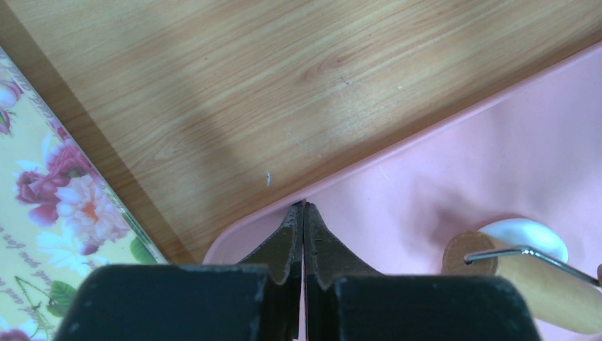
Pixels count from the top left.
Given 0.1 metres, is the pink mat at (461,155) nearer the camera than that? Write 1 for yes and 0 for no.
0
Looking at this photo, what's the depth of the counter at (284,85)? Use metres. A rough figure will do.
0.14 metres
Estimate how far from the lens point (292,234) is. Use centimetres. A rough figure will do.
10 centimetres
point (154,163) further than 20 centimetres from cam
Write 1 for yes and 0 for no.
0
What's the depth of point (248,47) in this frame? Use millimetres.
131 millimetres
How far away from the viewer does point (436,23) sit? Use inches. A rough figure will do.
6 inches
